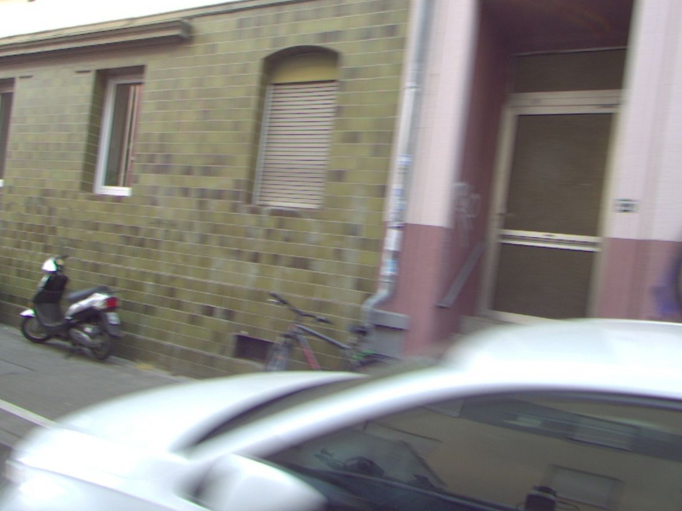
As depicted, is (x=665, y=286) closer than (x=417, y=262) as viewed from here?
Yes

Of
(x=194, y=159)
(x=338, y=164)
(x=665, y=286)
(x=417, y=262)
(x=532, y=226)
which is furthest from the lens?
(x=194, y=159)

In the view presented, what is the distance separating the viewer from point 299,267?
5922 millimetres

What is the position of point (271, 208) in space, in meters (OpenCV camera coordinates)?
(-0.73, -0.47, 6.13)

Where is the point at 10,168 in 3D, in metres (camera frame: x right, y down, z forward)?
(-4.84, -1.24, 8.36)

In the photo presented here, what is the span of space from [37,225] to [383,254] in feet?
17.2

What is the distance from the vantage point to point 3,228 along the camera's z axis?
8316mm

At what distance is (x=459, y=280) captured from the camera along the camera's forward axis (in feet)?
19.4

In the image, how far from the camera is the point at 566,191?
616 centimetres

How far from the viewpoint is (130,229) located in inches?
279

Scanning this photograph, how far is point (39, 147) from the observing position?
26.4 feet

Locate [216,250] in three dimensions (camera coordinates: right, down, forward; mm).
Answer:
(-1381, -57, 6435)

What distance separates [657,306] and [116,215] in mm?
5881

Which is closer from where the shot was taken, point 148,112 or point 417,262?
point 417,262

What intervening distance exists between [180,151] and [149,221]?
2.94 feet

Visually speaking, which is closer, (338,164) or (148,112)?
(338,164)

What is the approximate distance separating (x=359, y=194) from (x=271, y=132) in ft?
4.94

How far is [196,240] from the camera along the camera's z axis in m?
6.57

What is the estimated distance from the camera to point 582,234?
6025mm

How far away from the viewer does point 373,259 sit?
5.55 metres

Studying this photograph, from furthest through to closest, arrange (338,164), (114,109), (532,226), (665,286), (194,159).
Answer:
(114,109) > (194,159) > (532,226) > (338,164) > (665,286)

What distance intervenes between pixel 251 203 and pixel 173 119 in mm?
1489

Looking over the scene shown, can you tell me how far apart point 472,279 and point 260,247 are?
7.40 ft
